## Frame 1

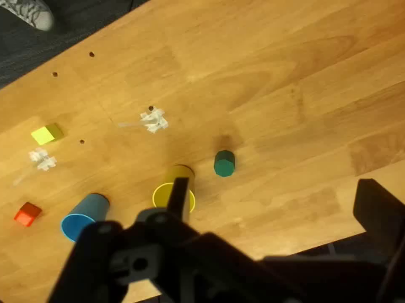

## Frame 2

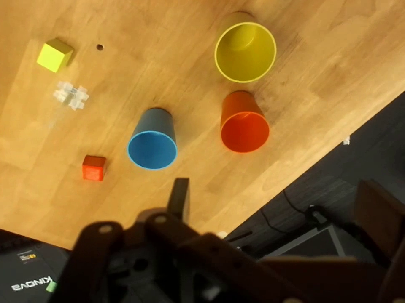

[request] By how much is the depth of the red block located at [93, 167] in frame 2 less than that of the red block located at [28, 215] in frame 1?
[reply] 10.1 centimetres
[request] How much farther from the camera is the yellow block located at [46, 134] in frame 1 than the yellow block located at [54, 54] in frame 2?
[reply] 13.9 centimetres
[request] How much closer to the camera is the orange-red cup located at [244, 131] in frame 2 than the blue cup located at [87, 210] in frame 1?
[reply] 8.8 centimetres
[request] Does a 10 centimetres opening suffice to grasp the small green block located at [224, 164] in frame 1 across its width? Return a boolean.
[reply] true
